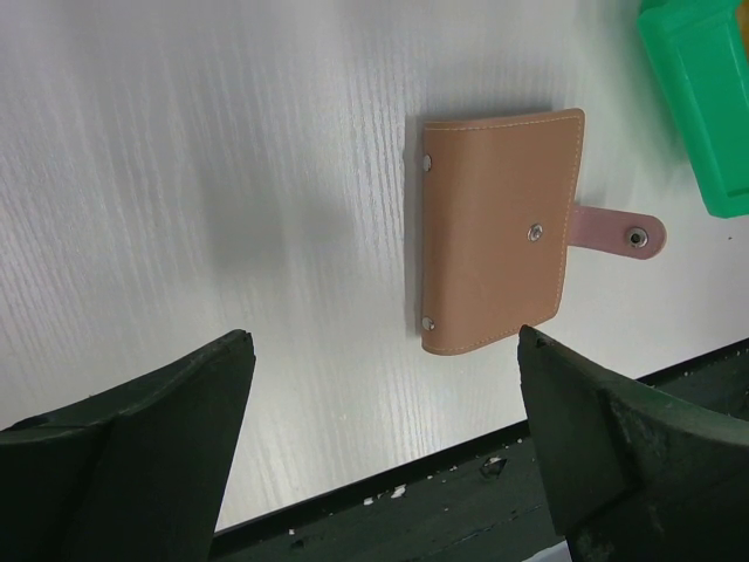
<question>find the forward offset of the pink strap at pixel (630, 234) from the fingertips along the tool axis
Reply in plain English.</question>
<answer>The pink strap at pixel (630, 234) lies ahead of the gripper tips, along the gripper axis, by 71 millimetres.</answer>
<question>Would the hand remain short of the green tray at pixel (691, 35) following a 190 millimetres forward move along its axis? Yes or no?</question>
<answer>No</answer>
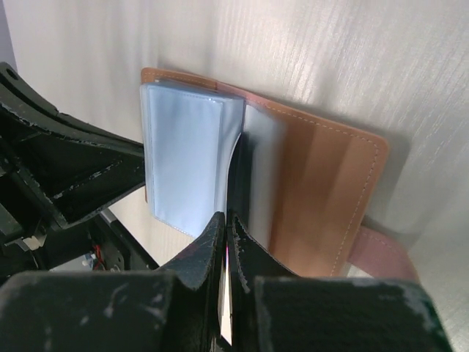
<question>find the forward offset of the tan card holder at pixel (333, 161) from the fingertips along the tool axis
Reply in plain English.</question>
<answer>The tan card holder at pixel (333, 161) lies ahead of the gripper tips, along the gripper axis, by 7 millimetres.</answer>
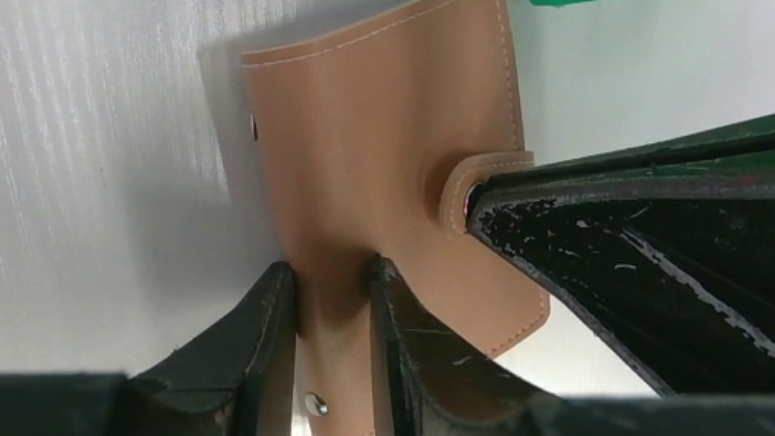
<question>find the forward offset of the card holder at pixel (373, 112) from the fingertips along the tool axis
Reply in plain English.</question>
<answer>The card holder at pixel (373, 112) lies ahead of the gripper tips, along the gripper axis, by 22 millimetres.</answer>
